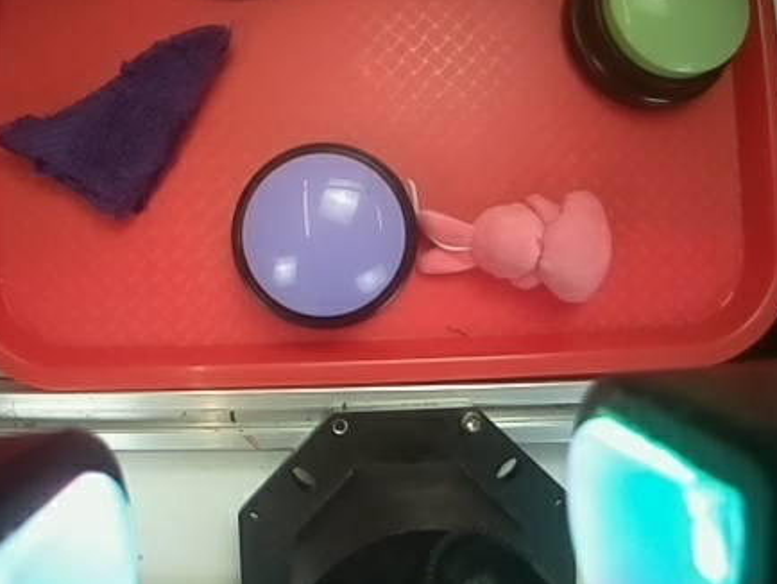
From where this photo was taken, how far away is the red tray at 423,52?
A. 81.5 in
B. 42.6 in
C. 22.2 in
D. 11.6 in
D
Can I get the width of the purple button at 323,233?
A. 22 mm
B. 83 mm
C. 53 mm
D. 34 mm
B
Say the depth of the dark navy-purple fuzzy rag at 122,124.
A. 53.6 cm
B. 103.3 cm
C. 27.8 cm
C
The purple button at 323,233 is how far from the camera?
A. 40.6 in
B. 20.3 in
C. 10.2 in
C
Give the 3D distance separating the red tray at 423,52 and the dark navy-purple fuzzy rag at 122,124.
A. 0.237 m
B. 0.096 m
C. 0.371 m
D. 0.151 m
D
